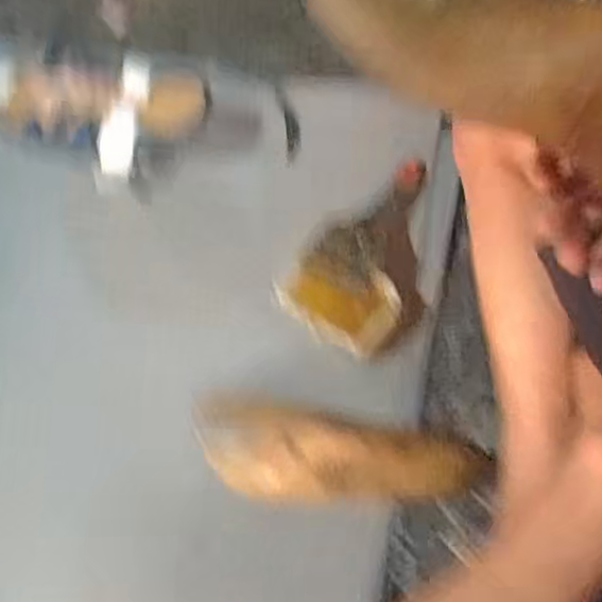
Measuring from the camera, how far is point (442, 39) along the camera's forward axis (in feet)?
0.940

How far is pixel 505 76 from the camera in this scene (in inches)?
11.57

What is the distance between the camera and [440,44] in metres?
0.286

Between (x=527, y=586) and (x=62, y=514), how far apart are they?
469mm

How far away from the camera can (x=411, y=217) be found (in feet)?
2.179

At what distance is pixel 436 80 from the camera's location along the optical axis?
0.955 feet

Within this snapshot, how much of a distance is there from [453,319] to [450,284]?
1.29 inches

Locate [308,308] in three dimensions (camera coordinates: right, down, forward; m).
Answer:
(0.010, 0.006, 0.622)

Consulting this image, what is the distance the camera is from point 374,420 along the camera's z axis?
25.01 inches

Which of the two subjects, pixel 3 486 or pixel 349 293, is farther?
pixel 3 486

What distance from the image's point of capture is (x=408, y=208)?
0.662m

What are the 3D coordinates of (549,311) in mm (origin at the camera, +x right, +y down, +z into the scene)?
(196, 8, 555)

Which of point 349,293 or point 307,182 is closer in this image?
point 349,293

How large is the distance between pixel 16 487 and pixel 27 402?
0.084m

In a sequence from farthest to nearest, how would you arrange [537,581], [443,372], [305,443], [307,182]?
[307,182] > [443,372] > [305,443] > [537,581]

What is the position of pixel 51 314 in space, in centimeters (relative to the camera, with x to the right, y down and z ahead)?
(-25.4, 1.4, 81.8)

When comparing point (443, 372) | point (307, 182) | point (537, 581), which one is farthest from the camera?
point (307, 182)

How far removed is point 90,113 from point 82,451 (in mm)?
337

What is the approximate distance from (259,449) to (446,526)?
0.168 meters

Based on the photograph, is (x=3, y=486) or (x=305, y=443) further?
(x=3, y=486)

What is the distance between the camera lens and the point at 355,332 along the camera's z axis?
2.055 feet

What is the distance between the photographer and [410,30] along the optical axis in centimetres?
28.4

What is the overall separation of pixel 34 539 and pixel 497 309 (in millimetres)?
479
